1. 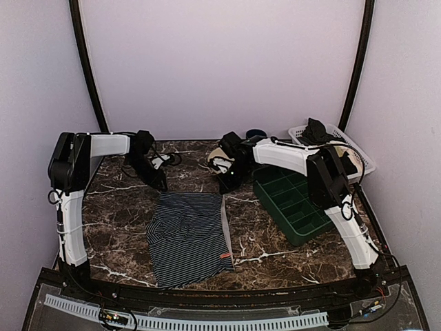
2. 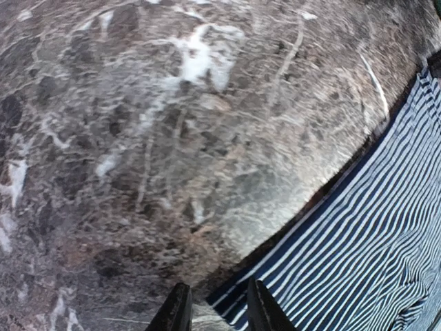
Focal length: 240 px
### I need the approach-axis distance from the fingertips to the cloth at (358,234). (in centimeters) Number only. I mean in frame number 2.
2.7

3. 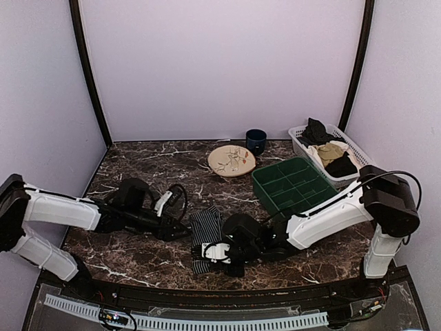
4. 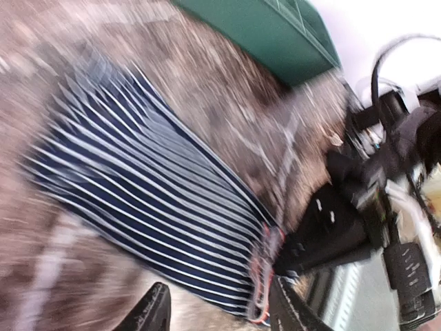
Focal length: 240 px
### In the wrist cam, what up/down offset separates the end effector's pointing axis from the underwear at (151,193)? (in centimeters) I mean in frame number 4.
0.4 up

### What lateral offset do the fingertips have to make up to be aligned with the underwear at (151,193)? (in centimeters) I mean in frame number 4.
4.7 to the left

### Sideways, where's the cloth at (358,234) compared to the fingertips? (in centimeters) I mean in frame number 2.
8.0 to the right

